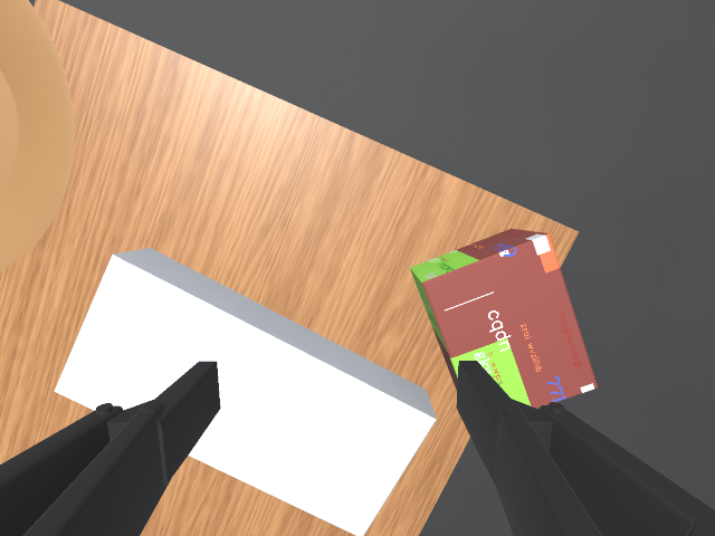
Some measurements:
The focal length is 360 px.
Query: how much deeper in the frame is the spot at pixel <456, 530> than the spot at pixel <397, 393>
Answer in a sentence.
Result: Behind the spot at pixel <397, 393>, at a greater camera distance, sits the spot at pixel <456, 530>, by 0.041 meters.
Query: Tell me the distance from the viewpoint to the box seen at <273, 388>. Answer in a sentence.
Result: The image puts the box seen at <273, 388> at a depth of 0.177 meters.
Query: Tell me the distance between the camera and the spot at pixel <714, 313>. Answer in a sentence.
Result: The camera sees the spot at pixel <714, 313> at a depth of 0.200 meters.
